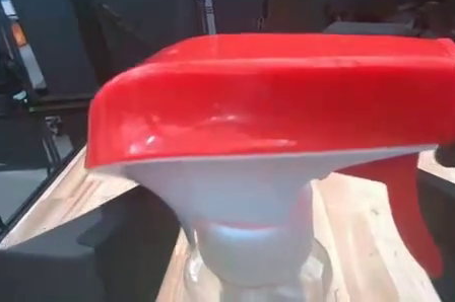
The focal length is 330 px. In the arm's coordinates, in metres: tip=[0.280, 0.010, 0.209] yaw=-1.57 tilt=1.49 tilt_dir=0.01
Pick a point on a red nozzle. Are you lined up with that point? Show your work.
Red nozzle: pixel (277, 89)
Spot straight below the gripper: below the picture
Offset right in the picture ~ -0.002 m
Offset up in the picture ~ -0.034 m, after correcting for the viewing angle (in raw pixels, the point is above the landing spot)
Picture right, in the arm's axes = (cos(yaw), sin(yaw)) = (cos(-1.57), sin(-1.57)) = (0.001, -1.000)
Picture up, in the arm's axes = (-sin(yaw), cos(yaw)) = (1.000, 0.001)
Move = offset right * picture right + offset up * picture up = -0.002 * (0.001, -1.000) + (-0.034) * (1.000, 0.001) = (-0.034, 0.002) m
Goal = tip + move = (0.280, 0.010) + (-0.034, 0.002) = (0.246, 0.012) m
Length of the move = sqrt((-0.034)**2 + 0.002**2) = 0.034 m
Lined up (within 0.02 m)? 0.034 >= 0.02, so no
